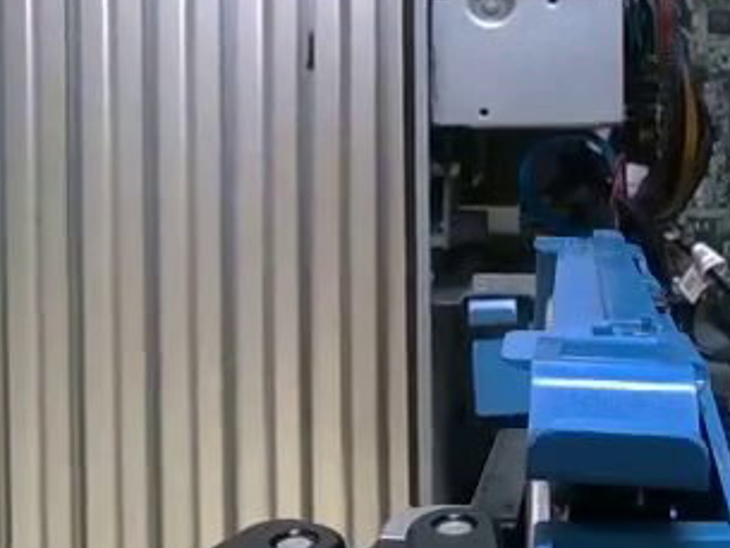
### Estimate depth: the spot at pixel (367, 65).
Roughly 47.2 cm

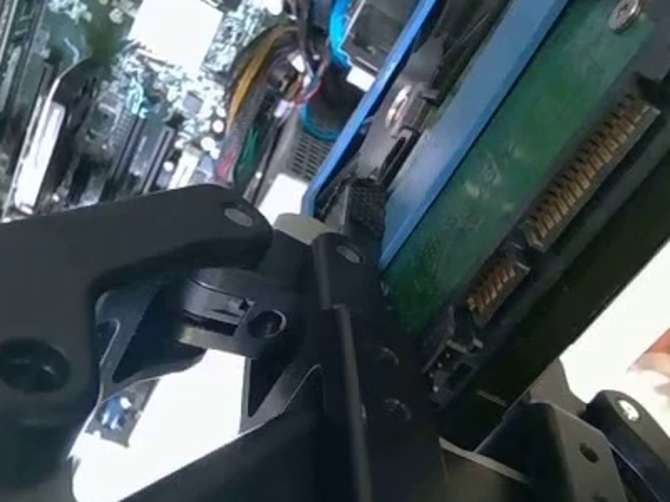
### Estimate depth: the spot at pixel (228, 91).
Roughly 36.6 cm

